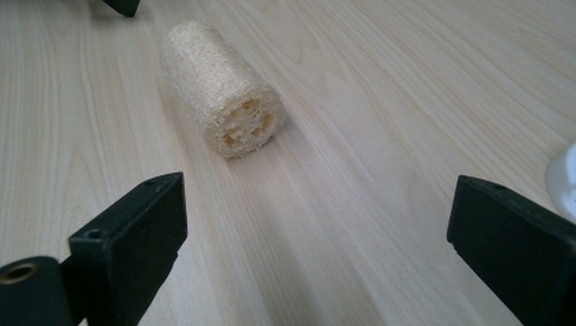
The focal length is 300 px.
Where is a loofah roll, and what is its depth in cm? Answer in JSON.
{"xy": [222, 87], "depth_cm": 14.8}
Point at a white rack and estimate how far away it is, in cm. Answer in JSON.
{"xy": [564, 178], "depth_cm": 15.5}
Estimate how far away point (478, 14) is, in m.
0.257
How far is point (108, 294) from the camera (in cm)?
5.8
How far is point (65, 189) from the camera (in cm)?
17.5
